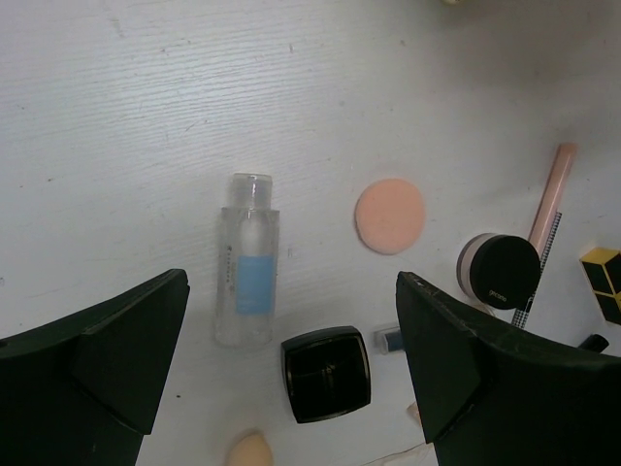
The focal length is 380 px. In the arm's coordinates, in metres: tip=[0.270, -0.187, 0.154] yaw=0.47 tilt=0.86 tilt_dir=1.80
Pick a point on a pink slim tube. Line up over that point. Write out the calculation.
Pink slim tube: at (566, 154)
Going straight down, the gripper lands at: (255, 252)
Error right in the image ~ 0.278 m
Error up in the image ~ 0.076 m
Image right, in the arm's axes = (cos(yaw), sin(yaw)) = (cos(0.47), sin(0.47)) = (0.892, 0.453)
Image up, in the arm's axes = (-sin(yaw), cos(yaw)) = (-0.453, 0.892)
Move = error right * image right + error up * image up = 0.278 * (0.892, 0.453) + 0.076 * (-0.453, 0.892) = (0.214, 0.194) m
Target = tip + move = (0.270, -0.187) + (0.214, 0.194) = (0.484, 0.007) m
Distance to move = sqrt(0.214**2 + 0.194**2) = 0.289 m
Lined up before the move (within 0.02 m)? 0.289 >= 0.02, so no
